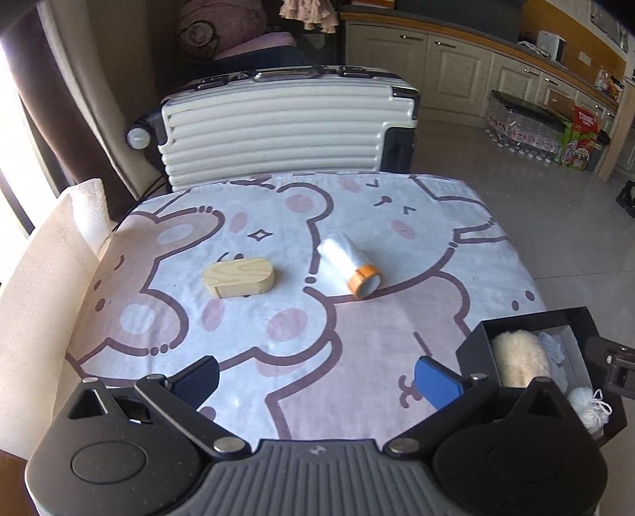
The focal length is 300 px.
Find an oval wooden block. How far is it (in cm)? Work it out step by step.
Location: (245, 276)
Edge pixels: (236, 259), (240, 295)
Apparent size = √((240 − 236)² + (295 − 259)²) = 36 px
Physical size ≈ 4.7 cm
Depth = focal length × physical size / apparent size = 300 × 4.7 / 36 = 39.2 cm
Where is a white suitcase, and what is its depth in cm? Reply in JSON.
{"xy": [336, 119], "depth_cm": 45.2}
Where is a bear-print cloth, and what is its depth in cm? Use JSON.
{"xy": [316, 362], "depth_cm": 32.0}
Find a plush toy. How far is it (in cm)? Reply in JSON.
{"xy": [519, 353], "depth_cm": 24.0}
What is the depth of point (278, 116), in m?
0.436
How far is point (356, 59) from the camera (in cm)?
95.6
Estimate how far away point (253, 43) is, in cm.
50.2
